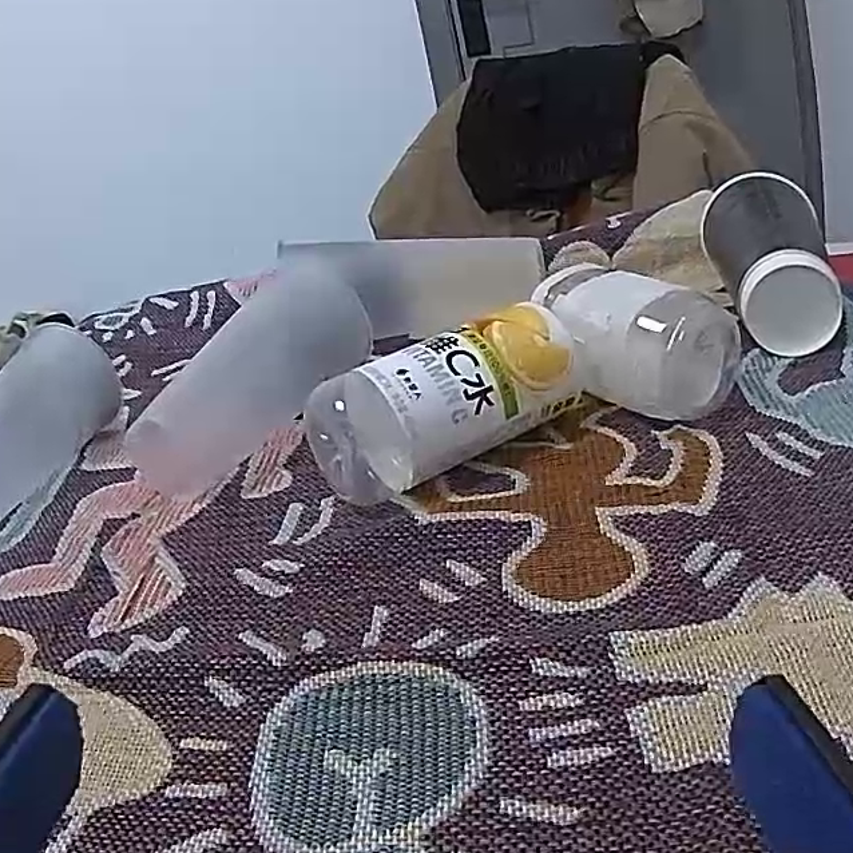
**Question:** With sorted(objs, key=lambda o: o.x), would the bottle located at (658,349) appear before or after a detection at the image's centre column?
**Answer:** After.

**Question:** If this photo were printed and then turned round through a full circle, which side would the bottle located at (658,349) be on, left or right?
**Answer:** Right.

